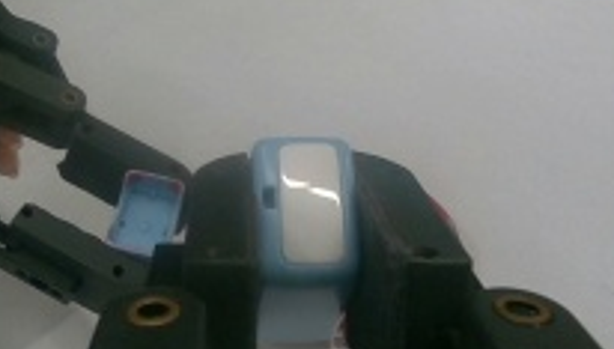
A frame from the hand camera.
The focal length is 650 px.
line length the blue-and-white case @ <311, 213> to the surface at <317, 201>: 0.2 centimetres
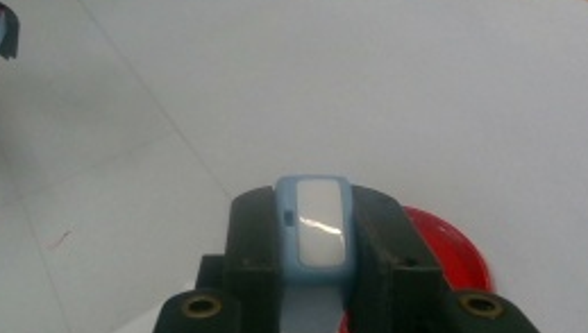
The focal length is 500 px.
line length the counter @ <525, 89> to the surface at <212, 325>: 28.6 centimetres
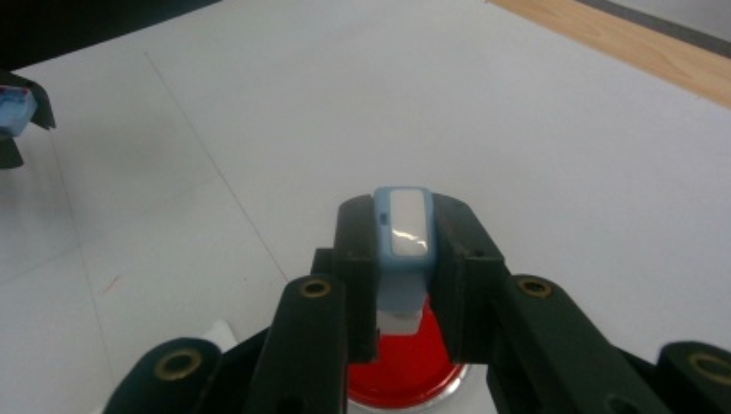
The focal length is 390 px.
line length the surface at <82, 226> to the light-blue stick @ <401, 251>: 24.1 centimetres
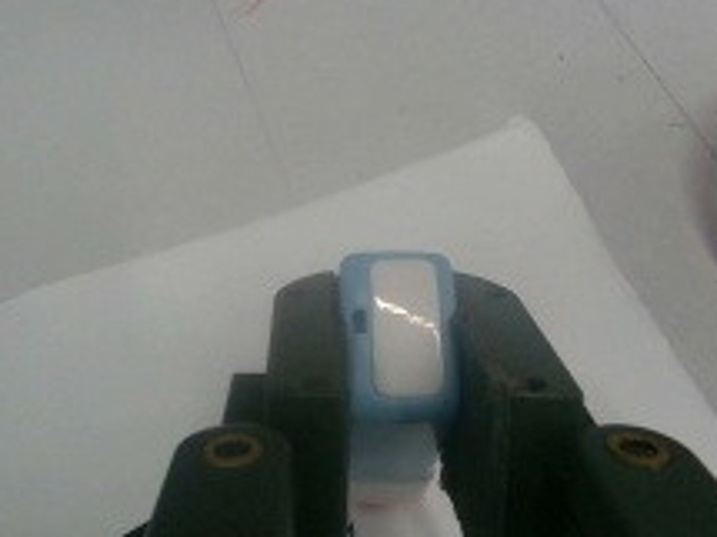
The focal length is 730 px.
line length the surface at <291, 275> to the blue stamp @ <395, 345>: 6.4 centimetres
